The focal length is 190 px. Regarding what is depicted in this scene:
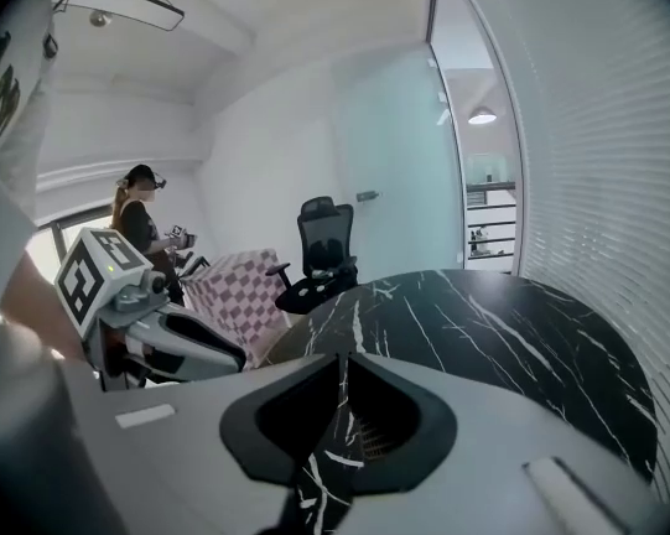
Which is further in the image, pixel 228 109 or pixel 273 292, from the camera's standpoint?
pixel 228 109

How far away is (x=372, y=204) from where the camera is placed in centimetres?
161.1

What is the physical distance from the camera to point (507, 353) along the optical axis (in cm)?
24.5

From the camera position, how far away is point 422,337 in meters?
0.356

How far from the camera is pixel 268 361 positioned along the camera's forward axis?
39.6 cm

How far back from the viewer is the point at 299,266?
206.4 centimetres

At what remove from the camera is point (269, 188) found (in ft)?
6.196

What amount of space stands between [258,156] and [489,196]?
8.318ft

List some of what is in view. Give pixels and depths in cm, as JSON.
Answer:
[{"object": "red-and-white checkered seat", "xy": [230, 291], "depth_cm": 113.4}, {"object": "black office chair", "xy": [323, 247], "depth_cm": 156.6}]

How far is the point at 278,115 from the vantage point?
62.67 inches

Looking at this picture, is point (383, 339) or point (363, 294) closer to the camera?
point (383, 339)

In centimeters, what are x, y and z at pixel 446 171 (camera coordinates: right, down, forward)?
(93.4, -81.4, 132.1)

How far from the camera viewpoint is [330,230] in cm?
152.9

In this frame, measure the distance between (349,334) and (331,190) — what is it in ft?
5.059

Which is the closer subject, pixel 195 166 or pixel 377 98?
pixel 377 98

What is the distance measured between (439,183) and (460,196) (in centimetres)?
21.5

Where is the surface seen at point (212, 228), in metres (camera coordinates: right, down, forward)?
(-1.712, -0.532, 2.351)

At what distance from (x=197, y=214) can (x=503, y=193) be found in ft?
12.538
